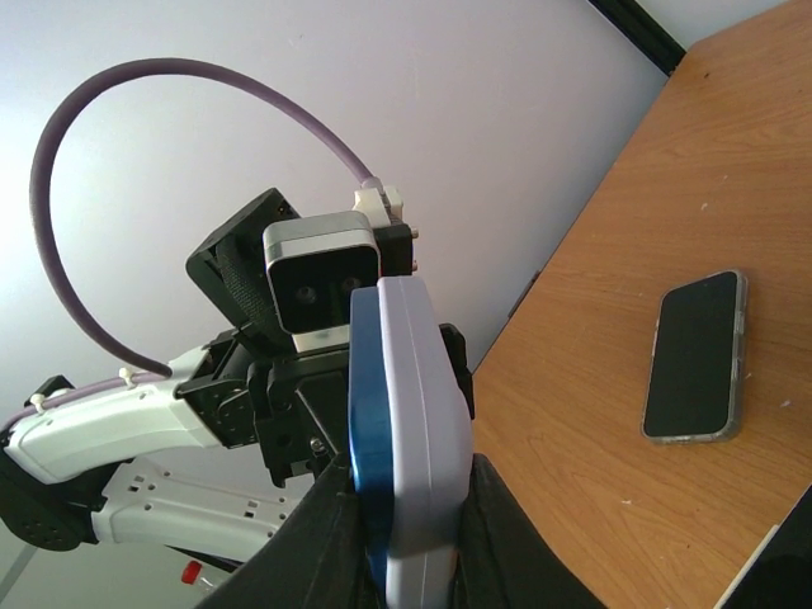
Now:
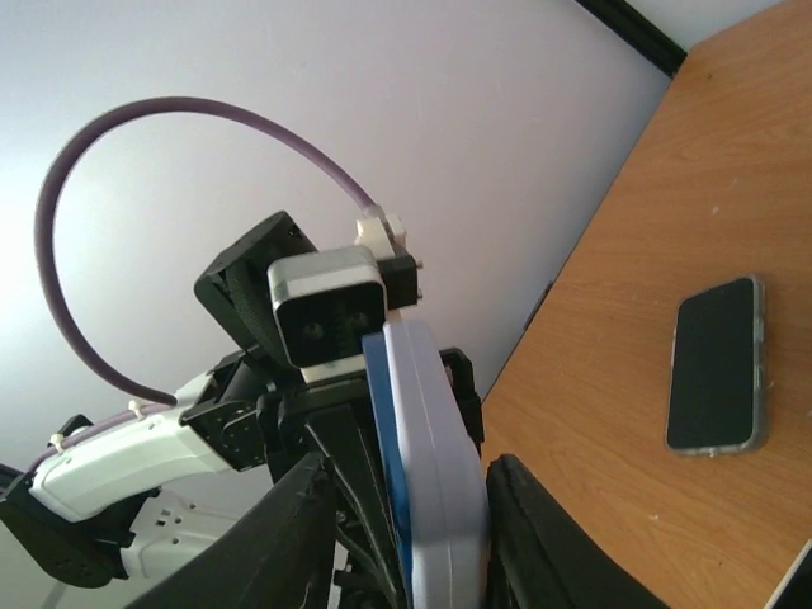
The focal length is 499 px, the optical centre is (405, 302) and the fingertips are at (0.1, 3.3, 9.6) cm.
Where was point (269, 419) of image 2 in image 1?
[258, 384]
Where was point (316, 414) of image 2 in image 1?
[306, 380]
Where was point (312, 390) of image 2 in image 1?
[304, 358]
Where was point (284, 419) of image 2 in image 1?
[274, 385]
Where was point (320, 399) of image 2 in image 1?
[311, 366]
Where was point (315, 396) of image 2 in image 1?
[306, 363]
